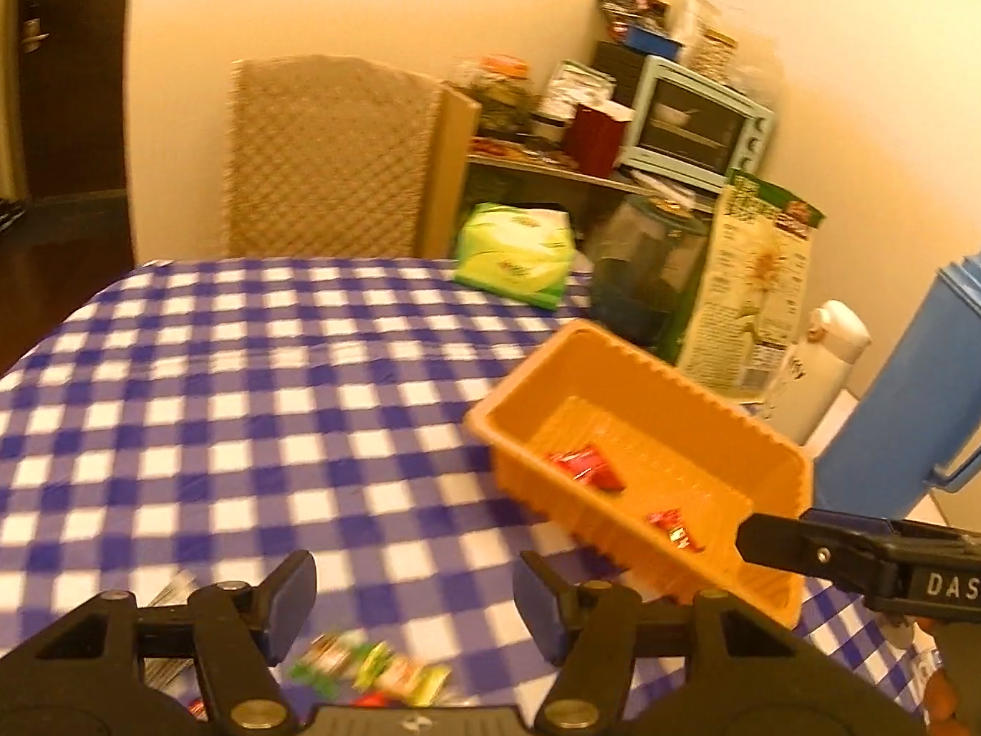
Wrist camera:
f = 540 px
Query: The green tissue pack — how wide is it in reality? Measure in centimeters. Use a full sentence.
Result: Measured across, the green tissue pack comes to 13.4cm.
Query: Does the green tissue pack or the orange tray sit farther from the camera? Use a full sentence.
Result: Measured from the camera, the farther of the green tissue pack and the orange tray is the green tissue pack.
